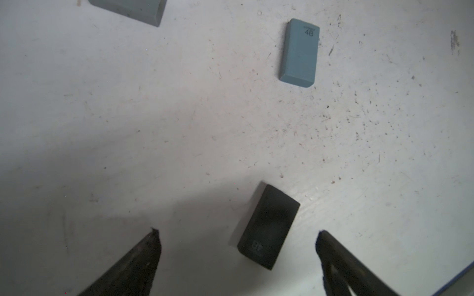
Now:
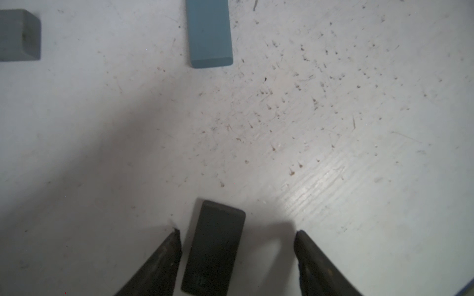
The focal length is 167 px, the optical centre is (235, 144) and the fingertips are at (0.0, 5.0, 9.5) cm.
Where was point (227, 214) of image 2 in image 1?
[286, 201]
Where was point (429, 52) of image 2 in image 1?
[430, 125]
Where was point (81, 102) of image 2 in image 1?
[185, 73]
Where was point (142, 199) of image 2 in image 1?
[217, 170]
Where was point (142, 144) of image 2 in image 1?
[227, 124]
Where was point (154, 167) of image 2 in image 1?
[233, 146]
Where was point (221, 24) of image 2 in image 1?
[311, 57]
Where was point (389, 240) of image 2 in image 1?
[388, 251]
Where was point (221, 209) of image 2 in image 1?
[282, 195]
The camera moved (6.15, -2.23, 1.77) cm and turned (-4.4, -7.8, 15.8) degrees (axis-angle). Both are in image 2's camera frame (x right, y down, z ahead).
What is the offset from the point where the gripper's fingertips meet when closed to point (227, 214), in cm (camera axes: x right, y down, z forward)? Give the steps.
Same point in image 1: (286, 201)
Lens distortion: small
Corrected for the turn = (286, 201) rotated by (4.4, 7.8, -15.8) degrees = (323, 170)
Parallax in x = 323 - 227 = 96 px
Pixels from centre = 323 - 235 = 88 px
Depth = (focal length * move right - pixels from centre * move ahead) / parallax = (167 * 6.15 - 88 * 1.77) / 96 = (1027.05 - 155.76) / 96 = 871.29 / 96 = 9.1 cm
Right of the camera ~ -0.4 cm
Down from the camera ~ 3.6 cm
Offset = (right, down, depth) - fingertips = (-0.4, 3.6, 9.1) - (0.0, 5.0, 9.5) = (-0.4, -1.4, -0.4) cm
Between the fingers? maybe
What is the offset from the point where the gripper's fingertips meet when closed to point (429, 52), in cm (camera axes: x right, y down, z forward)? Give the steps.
Same point in image 1: (430, 125)
Lens distortion: small
Corrected for the turn = (430, 125) rotated by (4.4, 7.8, -15.8) degrees = (483, 38)
Parallax in x = 483 - 429 = 54 px
Pixels from centre = 483 - 235 = 248 px
Depth = (focal length * move right - pixels from centre * move ahead) / parallax = (167 * 6.15 - 248 * 1.77) / 54 = (1027.05 - 438.96) / 54 = 588.09 / 54 = 10.9 cm
Right of the camera ~ 12.7 cm
Down from the camera ~ -5.7 cm
Offset = (right, down, depth) - fingertips = (12.7, -5.7, 10.9) - (0.0, 5.0, 9.5) = (12.7, -10.7, 1.4) cm
Between the fingers? no
